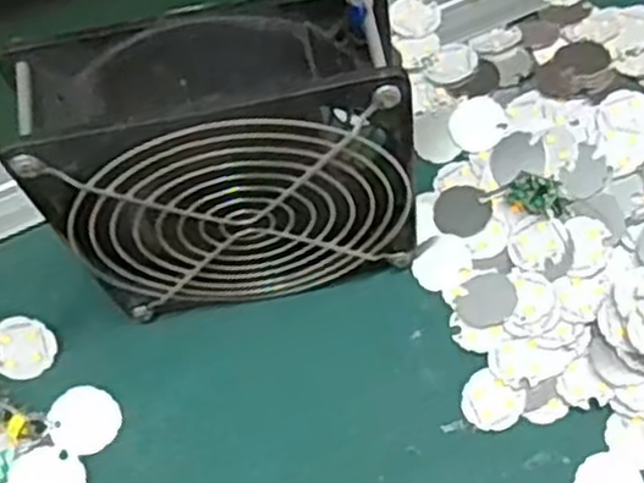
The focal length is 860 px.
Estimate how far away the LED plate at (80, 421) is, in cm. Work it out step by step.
Endpoints: (46, 421), (123, 421)
Real size ≈ 3.0 cm
Size in pixels = 123 − 46 = 77 px
Distance from the camera = focal length × real size / size in pixels = 860 × 3.0 / 77 = 33.5 cm
